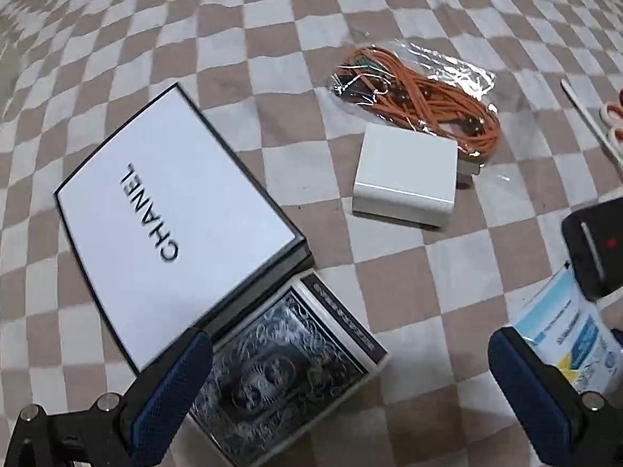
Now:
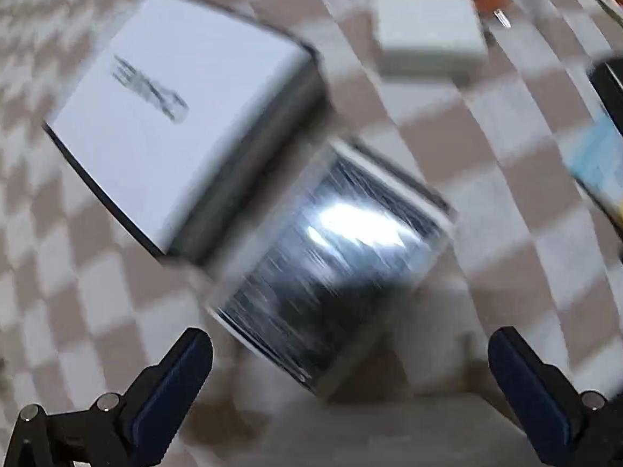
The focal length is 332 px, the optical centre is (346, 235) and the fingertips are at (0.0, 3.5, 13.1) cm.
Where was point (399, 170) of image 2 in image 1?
[345, 314]
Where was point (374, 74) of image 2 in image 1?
[348, 209]
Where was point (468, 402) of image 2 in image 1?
out of view
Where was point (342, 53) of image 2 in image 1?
[325, 179]
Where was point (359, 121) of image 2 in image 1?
[322, 262]
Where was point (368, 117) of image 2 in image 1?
[332, 258]
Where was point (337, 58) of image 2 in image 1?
[319, 184]
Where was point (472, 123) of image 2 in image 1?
[427, 273]
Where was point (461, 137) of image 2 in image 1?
[413, 285]
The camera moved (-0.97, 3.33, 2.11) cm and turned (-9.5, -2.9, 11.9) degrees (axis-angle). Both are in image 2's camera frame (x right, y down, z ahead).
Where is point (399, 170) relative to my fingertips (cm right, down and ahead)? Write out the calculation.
In image 1: (345, 314)
Lens distortion: small
Without the rotation = (345, 314) rotated by (9.5, 2.9, -11.9) degrees = (372, 255)
Shift in y = 255 - 170 = 85 px
Pixels from centre = 255 - 235 = 20 px
Depth = (focal length × move down - pixels from centre × move ahead) / shift = (332 × 3.33 - 20 × 2.11) / 85 = (1105.56 - 42.2) / 85 = 1063.36 / 85 = 12.5 cm
Right of the camera = (x - centre x) × depth / focal length = (399 - 346) × 12.5 / 332 = 2.0 cm
Down from the camera = (y - centre y) × depth / focal length = (170 - 235) × 12.5 / 332 = -2.4 cm
Offset = (right, down, depth) - fingertips = (2.0, -2.4, 12.5) - (0.0, 3.5, 13.1) = (2.0, -5.9, -0.6) cm
Between the fingers? no
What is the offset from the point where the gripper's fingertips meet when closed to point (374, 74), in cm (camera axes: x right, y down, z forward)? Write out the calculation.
In image 1: (348, 209)
Lens distortion: too large to triangulate
Depth ≈ 14.0 cm
Right of the camera ≈ 1.3 cm
Down from the camera ≈ -7.5 cm
Offset = (right, down, depth) - fingertips = (1.3, -7.5, 14.0) - (0.0, 3.5, 13.1) = (1.3, -11.0, 0.9) cm
Between the fingers? no
